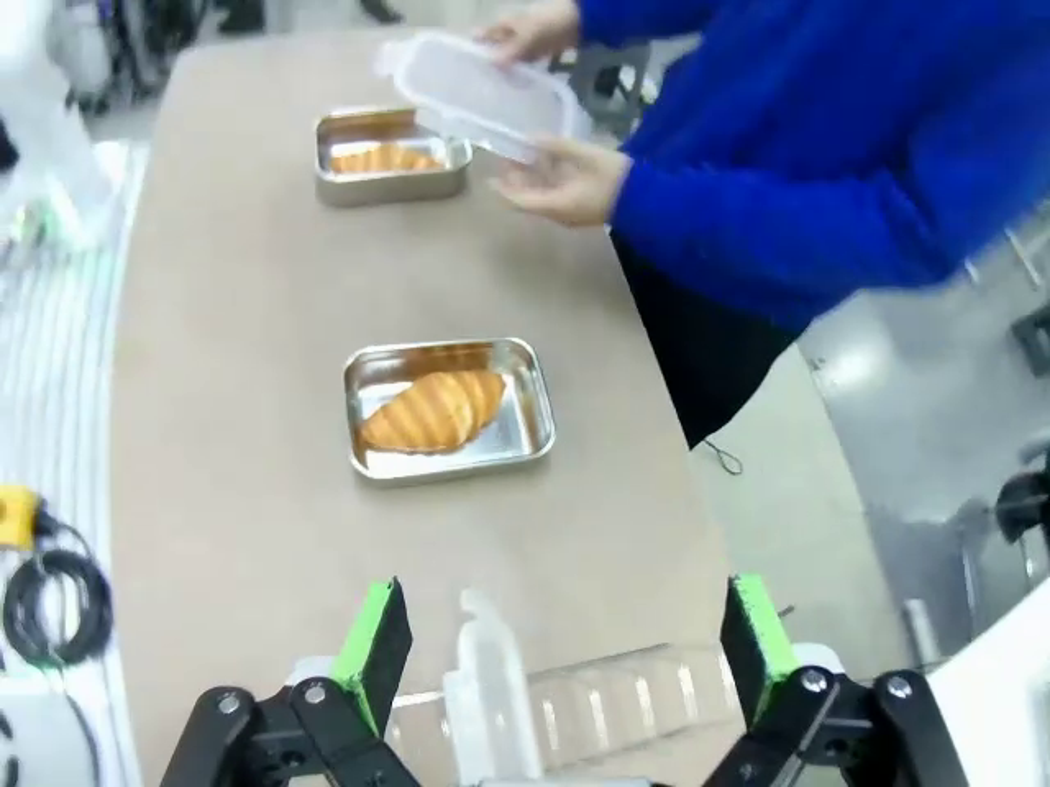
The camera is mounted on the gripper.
Give me the longest visible dimension of the croissant near (443,410). Measure in cm. Answer: 12.2
How wide do my fingers need to spread to hold the croissant near (443,410), in cm? Answer: 7.1
Distance, the lid near (497,107) to the croissant near (443,410), in cm? Answer: 31.5
